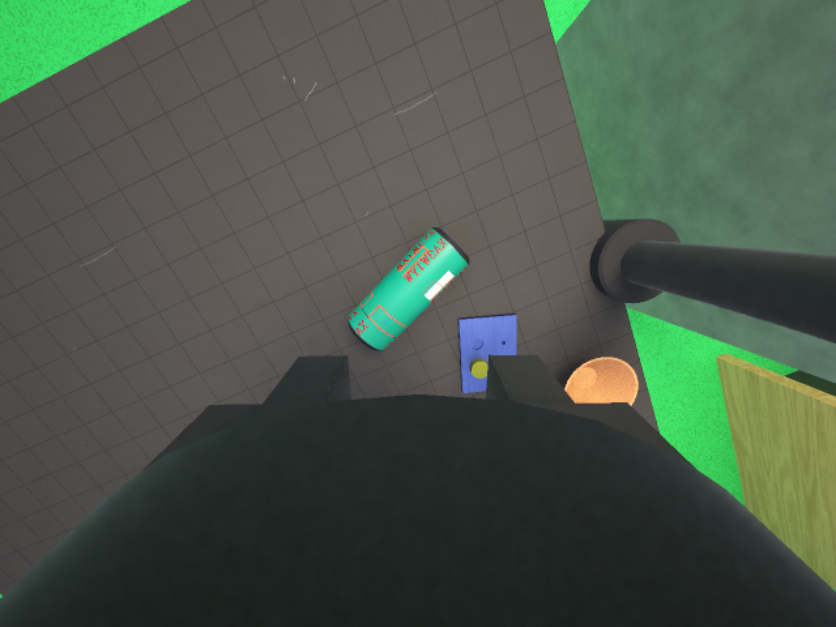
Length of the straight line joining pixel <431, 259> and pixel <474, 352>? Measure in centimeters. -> Roughly 13.1 cm
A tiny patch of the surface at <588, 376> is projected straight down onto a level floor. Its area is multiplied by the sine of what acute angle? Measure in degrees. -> Roughly 89°
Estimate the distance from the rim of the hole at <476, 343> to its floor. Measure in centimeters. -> Roughly 0.4 cm
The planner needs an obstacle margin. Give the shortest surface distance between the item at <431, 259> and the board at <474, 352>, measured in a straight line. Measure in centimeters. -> Roughly 4.3 cm
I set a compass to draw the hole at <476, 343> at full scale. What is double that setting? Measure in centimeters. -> Roughly 1.5 cm
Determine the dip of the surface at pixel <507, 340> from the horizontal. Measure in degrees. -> Roughly 1°
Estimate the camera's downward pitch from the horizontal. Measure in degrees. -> Roughly 75°
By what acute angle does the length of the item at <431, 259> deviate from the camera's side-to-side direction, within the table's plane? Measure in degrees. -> Roughly 46°
